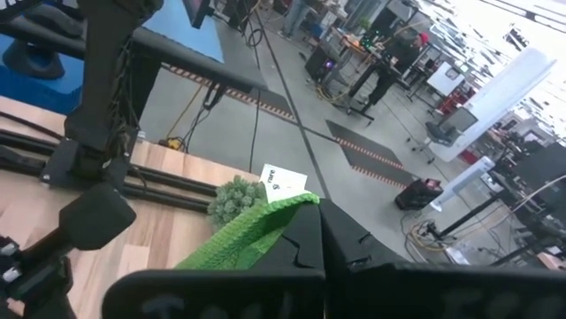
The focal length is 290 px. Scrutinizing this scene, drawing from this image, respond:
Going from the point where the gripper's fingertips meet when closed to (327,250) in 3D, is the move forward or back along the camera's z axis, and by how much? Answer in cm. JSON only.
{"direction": "back", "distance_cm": 2.9}

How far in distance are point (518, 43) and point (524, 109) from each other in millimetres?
1071

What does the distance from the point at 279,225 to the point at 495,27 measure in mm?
6243

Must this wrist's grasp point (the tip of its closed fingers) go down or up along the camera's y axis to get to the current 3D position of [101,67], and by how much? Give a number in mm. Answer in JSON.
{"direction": "up", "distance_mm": 142}

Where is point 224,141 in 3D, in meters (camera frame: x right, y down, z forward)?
(-0.528, -0.173, 2.524)

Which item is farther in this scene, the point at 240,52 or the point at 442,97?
the point at 442,97

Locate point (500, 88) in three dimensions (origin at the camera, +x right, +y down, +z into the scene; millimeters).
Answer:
(3576, -1201, 4679)

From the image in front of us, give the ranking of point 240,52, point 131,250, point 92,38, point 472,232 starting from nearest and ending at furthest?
point 92,38 < point 131,250 < point 240,52 < point 472,232

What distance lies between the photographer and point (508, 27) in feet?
15.237

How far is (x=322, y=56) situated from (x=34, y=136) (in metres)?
5.180

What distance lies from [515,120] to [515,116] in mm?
76

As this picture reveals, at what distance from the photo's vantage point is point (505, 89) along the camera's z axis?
15.219ft

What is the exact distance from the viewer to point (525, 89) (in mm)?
4489

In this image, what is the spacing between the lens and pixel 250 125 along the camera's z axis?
2.958 m

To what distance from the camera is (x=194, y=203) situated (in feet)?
2.093

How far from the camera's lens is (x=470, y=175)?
12.431 ft

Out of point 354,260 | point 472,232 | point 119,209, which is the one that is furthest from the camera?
point 472,232

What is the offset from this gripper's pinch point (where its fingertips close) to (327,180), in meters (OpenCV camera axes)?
(0.443, 0.182, 2.896)

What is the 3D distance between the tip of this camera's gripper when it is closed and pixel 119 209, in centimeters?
15.8

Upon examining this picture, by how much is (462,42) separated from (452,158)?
206.0 cm

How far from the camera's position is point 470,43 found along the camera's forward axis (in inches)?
195.94

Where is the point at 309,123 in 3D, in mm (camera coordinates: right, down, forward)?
(340, -495, 3803)

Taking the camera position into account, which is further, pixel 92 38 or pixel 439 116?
pixel 439 116

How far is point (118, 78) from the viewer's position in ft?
1.325

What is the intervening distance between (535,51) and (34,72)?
598.5cm

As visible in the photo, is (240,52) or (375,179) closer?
(240,52)

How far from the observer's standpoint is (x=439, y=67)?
5278mm
